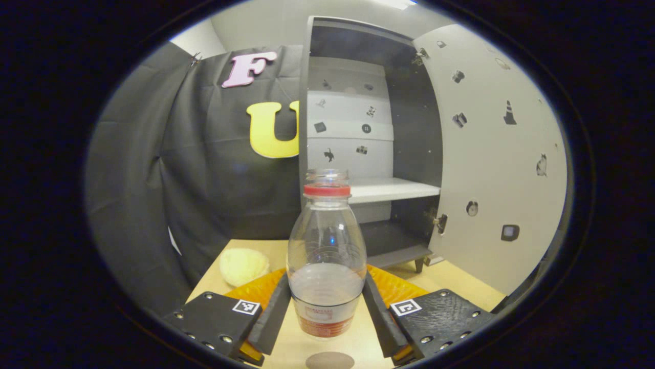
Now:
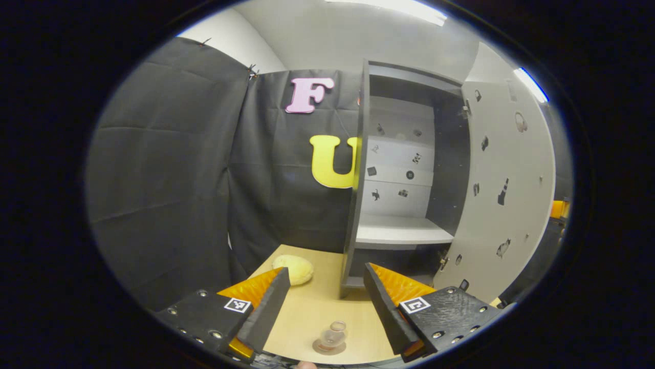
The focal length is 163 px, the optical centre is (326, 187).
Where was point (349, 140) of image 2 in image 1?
[291, 104]
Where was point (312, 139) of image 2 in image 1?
[249, 108]
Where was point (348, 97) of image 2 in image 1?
[291, 66]
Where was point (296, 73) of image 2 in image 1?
[238, 52]
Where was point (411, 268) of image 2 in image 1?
[396, 239]
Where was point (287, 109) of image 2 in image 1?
[224, 85]
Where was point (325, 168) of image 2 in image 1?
[266, 137]
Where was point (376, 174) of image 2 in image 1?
[326, 130]
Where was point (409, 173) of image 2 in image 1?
[365, 127]
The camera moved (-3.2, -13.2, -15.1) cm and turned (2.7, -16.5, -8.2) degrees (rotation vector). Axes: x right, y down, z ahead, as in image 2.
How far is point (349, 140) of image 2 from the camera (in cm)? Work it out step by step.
Match in image 1: (291, 104)
Lens distortion: too large to triangulate
Depth ≈ 88.7 cm
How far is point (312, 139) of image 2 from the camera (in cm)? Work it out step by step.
Match in image 1: (249, 108)
Lens distortion: too large to triangulate
Depth ≈ 90.6 cm
